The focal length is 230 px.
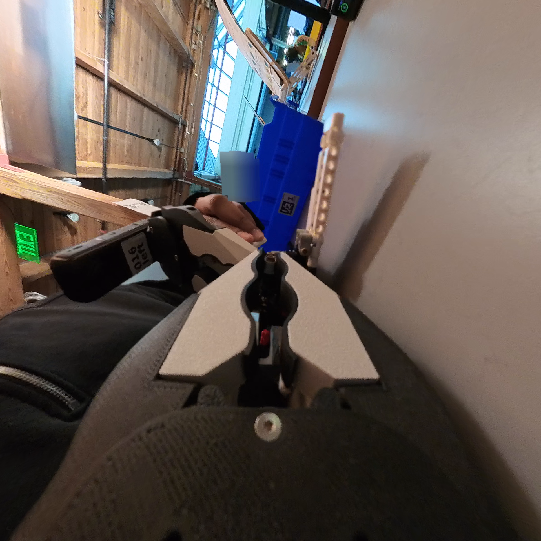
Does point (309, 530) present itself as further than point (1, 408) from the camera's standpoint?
No

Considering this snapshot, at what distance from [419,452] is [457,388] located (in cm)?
3.5

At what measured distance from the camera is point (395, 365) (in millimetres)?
67

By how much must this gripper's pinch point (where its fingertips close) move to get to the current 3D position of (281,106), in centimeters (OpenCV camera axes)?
(1.6, -22.2, 17.4)

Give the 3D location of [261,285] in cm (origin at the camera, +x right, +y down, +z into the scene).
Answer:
(-0.6, 1.0, 14.2)

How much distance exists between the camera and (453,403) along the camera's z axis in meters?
0.069

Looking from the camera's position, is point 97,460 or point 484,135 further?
point 484,135

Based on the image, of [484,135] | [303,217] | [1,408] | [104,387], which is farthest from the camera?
[303,217]

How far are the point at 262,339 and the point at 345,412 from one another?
0.349ft

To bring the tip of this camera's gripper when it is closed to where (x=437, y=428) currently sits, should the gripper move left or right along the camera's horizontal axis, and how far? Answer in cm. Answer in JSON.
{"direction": "right", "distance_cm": 3.9}

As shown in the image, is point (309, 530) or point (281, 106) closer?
point (309, 530)

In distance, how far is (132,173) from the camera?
3955 mm

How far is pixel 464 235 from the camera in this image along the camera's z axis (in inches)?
3.19

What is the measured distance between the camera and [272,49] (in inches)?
195.62

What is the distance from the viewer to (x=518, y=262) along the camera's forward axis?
0.063 metres

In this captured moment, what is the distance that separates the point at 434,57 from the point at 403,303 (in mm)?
145

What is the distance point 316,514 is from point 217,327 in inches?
2.08

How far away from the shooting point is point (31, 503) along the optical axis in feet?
0.452

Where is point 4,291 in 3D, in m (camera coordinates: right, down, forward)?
(-2.514, 0.199, 2.149)

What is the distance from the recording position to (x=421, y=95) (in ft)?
0.438

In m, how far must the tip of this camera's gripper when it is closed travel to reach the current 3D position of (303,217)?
0.266

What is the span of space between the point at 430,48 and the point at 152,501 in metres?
0.234

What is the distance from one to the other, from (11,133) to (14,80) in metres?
0.386

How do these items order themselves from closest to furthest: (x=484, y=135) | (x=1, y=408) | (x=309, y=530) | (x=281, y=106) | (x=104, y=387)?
(x=309, y=530), (x=104, y=387), (x=484, y=135), (x=1, y=408), (x=281, y=106)

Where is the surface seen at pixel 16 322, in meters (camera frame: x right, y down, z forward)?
(-0.275, 0.057, 0.246)

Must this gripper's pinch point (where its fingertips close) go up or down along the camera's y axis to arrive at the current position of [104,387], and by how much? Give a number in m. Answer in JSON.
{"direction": "down", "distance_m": 0.047}

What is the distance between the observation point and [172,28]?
3.922 meters
